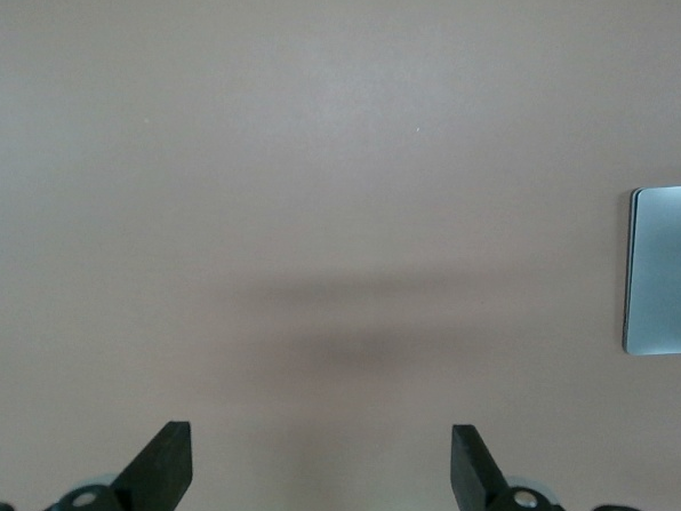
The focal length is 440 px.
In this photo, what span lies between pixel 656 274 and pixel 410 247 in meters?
0.303

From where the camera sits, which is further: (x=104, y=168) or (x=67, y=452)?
(x=67, y=452)

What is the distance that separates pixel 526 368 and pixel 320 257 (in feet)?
0.996

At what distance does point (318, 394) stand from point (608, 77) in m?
0.526

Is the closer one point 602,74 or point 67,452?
point 602,74

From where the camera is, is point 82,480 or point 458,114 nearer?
point 458,114

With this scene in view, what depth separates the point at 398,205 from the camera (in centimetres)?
54.3

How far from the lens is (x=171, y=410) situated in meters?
0.616

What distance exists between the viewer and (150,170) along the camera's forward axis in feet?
1.835

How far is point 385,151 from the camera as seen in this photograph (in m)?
0.533

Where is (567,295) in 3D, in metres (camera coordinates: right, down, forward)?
(0.285, 0.050, 0.545)

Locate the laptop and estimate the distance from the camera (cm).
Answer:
(671, 271), 52.6 cm

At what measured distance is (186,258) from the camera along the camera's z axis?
1.888ft

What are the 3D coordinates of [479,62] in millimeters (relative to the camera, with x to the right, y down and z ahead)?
(160, -222, 507)

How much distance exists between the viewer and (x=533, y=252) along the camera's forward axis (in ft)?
1.771

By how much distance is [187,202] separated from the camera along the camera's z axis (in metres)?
0.563

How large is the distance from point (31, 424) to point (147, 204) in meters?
0.375

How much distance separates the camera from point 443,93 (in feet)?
1.693
